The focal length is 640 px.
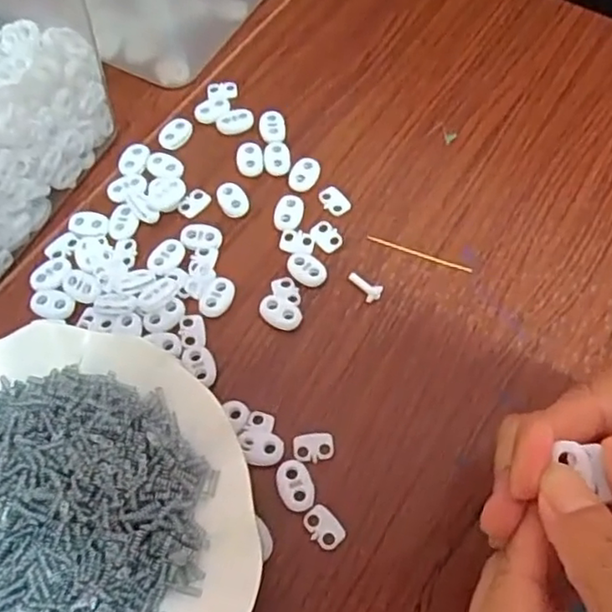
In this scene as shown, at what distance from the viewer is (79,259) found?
13.66 inches

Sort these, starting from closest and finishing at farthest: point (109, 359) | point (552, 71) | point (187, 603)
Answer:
point (187, 603)
point (109, 359)
point (552, 71)

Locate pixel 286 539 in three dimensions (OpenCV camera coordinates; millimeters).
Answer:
(-8, 102, 283)

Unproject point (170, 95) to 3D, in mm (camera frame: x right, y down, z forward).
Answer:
(-85, -132, 402)

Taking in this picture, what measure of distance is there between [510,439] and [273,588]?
118mm

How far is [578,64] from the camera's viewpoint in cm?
40.8

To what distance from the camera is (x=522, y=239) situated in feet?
1.159

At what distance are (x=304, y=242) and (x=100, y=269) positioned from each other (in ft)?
0.359

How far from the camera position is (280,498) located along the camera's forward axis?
0.290 metres

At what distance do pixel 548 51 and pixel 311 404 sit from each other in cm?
28.3

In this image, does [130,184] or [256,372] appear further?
[130,184]

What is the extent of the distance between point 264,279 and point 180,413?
87 millimetres

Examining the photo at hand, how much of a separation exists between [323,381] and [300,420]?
0.91 inches

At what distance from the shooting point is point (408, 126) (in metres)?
0.389

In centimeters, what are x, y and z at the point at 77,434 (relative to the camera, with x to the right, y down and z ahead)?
(-9.9, 5.6, 28.2)

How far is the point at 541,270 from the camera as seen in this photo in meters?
0.345

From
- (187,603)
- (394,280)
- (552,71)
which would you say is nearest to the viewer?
(187,603)

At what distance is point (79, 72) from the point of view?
0.328m

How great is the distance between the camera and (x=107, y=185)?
1.220ft

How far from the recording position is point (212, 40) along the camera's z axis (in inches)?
16.70

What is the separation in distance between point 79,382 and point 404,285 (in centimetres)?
17.0

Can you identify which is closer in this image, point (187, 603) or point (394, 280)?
point (187, 603)

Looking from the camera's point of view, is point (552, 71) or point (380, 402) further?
point (552, 71)
